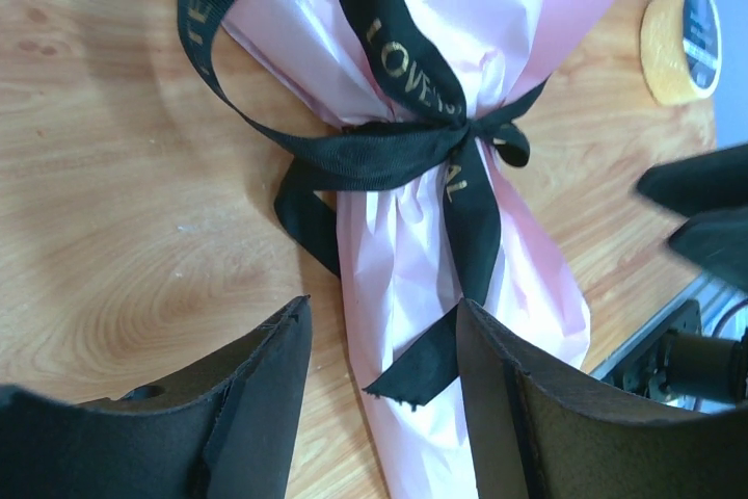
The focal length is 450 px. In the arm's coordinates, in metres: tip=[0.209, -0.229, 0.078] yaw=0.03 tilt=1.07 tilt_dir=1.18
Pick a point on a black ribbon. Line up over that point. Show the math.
Black ribbon: at (373, 158)
Going straight down, the gripper lands at: (285, 295)
Gap right in the picture ≈ 0.006 m
Gap up in the picture ≈ 0.053 m
Picture right, in the arm's axes = (cos(yaw), sin(yaw)) = (cos(0.03), sin(0.03)) = (1.000, 0.030)
Picture up, in the arm's axes = (-sin(yaw), cos(yaw)) = (-0.030, 1.000)
Move = gap right × picture right + gap up × picture up = 0.006 × (1.000, 0.030) + 0.053 × (-0.030, 1.000) = (0.004, 0.053) m
Goal = tip + move = (0.209, -0.229) + (0.004, 0.053) = (0.213, -0.176) m
Distance to move = √(0.004² + 0.053²) = 0.053 m
Already lined up (within 0.02 m)? 0.053 ≥ 0.02, so no
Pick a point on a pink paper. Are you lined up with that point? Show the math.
Pink paper: at (505, 41)
Going straight down, the gripper lands at: (285, 295)
Gap right in the picture ≈ 0.058 m
Gap up in the picture ≈ 0.107 m
Picture right, in the arm's axes = (cos(yaw), sin(yaw)) = (cos(0.03), sin(0.03)) = (1.000, 0.030)
Picture up, in the arm's axes = (-sin(yaw), cos(yaw)) = (-0.030, 1.000)
Move = gap right × picture right + gap up × picture up = 0.058 × (1.000, 0.030) + 0.107 × (-0.030, 1.000) = (0.055, 0.109) m
Goal = tip + move = (0.209, -0.229) + (0.055, 0.109) = (0.264, -0.120) m
Distance to move = √(0.055² + 0.109²) = 0.122 m
Lined up (within 0.02 m)? 0.122 ≥ 0.02, so no
